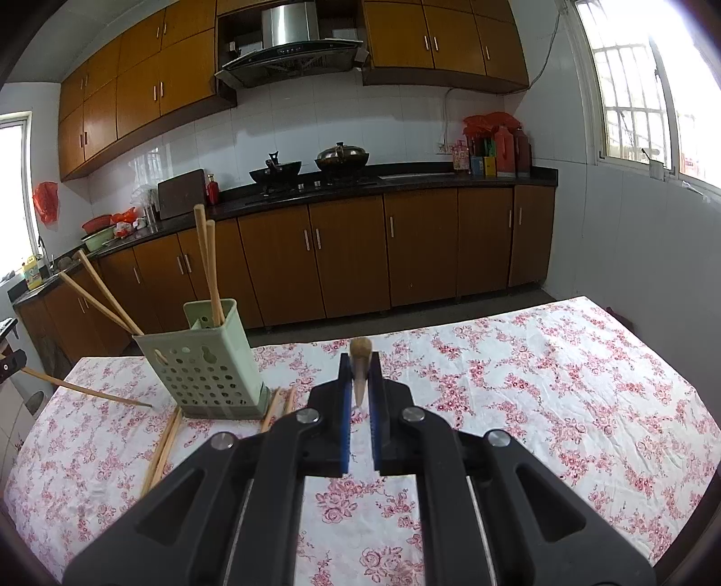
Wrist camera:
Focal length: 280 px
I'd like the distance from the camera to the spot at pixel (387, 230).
1381 millimeters.
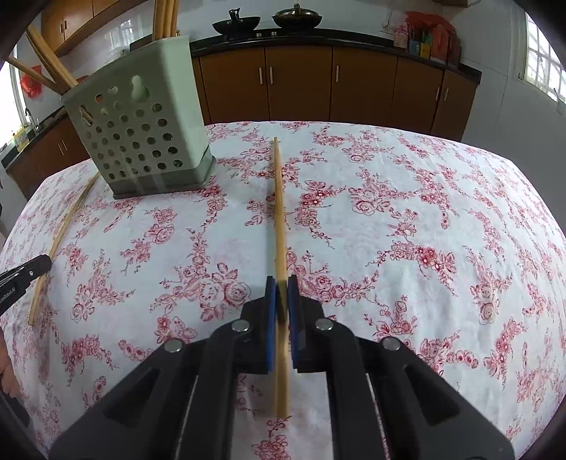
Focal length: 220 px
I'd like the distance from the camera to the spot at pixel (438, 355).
90 millimeters.
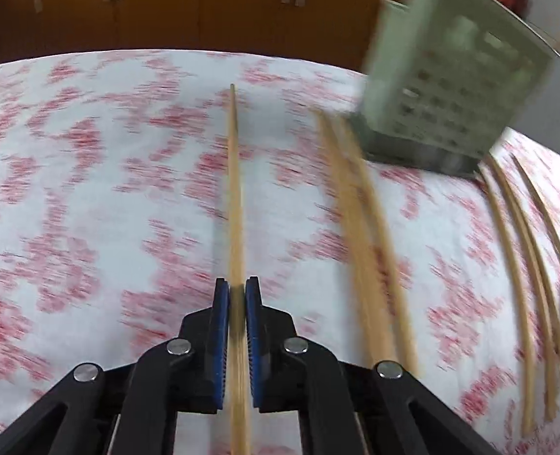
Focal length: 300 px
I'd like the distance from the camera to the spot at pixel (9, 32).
761 millimeters.
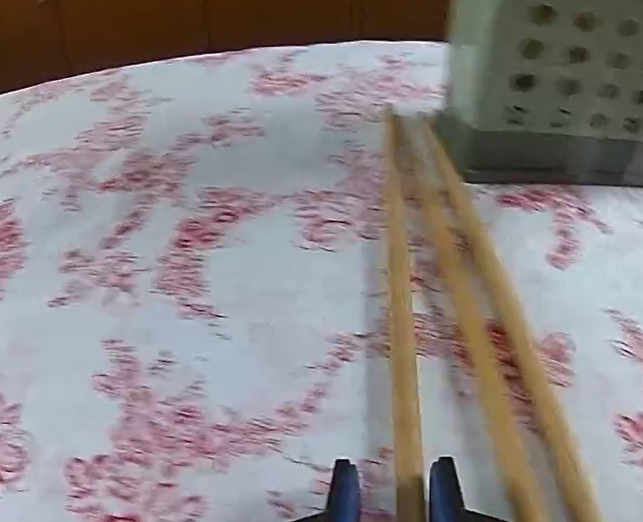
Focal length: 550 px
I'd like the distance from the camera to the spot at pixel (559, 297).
164 millimeters.
